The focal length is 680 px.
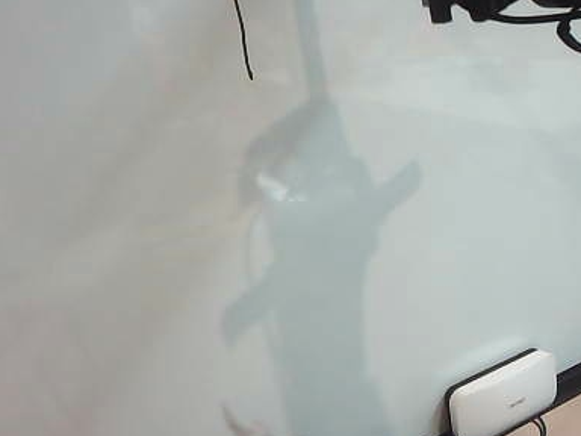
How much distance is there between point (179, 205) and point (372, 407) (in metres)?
0.279

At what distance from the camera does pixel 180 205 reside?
0.526 m

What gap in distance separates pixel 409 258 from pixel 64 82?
0.329m

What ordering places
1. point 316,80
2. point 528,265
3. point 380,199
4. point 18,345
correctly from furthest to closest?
point 528,265
point 380,199
point 316,80
point 18,345

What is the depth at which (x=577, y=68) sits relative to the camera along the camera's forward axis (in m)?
0.655

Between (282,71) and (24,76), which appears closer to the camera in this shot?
(24,76)

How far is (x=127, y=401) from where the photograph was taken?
21.62 inches

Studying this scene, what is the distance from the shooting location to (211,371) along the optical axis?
0.572m

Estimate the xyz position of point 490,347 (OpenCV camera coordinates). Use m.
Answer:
(0.206, 0.133, 0.699)

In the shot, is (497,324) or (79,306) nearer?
(79,306)

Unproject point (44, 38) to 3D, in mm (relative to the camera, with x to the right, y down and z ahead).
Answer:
(-160, -117, 461)

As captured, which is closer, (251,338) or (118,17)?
(118,17)

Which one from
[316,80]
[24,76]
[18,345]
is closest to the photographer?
[24,76]

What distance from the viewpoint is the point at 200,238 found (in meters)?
0.539

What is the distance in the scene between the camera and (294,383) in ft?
1.996

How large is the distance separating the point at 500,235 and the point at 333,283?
7.36 inches

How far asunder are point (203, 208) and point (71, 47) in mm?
147

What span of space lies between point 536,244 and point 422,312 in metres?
0.147

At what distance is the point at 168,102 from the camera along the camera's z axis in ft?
1.649

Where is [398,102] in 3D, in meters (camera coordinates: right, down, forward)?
(0.093, -0.100, 0.582)

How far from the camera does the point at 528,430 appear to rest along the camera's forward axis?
5.484 feet

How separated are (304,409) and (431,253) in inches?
7.17

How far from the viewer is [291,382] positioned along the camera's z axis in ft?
1.994
